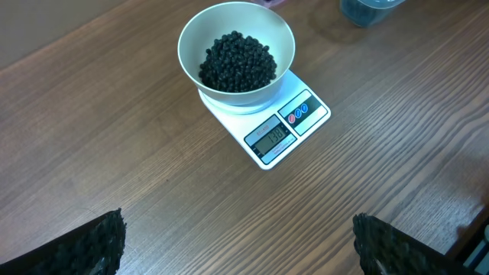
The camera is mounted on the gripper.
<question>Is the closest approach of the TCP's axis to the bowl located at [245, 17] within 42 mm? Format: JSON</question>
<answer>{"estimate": false}</answer>
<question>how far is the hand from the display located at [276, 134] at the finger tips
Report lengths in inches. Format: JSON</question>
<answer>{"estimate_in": 11.9}</answer>
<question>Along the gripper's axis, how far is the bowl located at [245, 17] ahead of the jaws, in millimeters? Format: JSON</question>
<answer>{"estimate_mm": 369}</answer>
